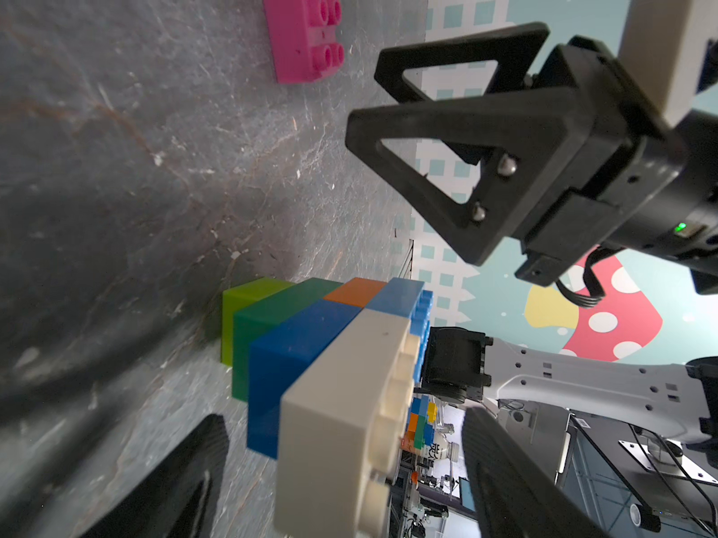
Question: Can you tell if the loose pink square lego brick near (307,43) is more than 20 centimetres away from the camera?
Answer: no

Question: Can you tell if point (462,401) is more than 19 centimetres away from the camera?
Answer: yes

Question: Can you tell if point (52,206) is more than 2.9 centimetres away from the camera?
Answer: yes

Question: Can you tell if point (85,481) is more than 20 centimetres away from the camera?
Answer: no

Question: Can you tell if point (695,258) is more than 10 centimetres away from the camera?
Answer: yes

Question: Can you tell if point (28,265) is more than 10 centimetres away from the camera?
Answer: no

